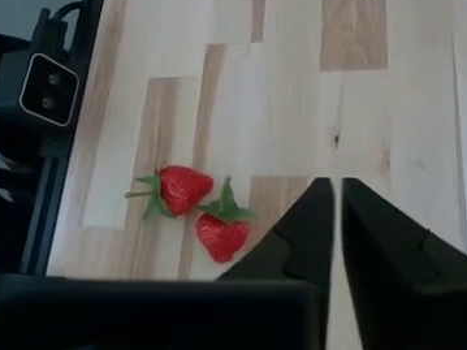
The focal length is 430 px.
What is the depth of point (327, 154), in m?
0.277
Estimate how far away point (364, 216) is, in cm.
8.1
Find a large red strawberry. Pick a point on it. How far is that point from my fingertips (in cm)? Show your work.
Where the fingertips would meet: pixel (338, 196), depth ≈ 10.9 cm
Large red strawberry: pixel (180, 185), depth ≈ 26.1 cm
Ahead = object depth - fingertip depth = 26.1 - 10.9 = 15.2 cm
Right of the fingertips ≈ -8.2 cm
Down from the fingertips ≈ 1.9 cm
Distance = √(ahead² + right² + down²) = √(15.2² + (-8.2)² + 1.9²) = 17.4 cm
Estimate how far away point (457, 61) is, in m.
0.280
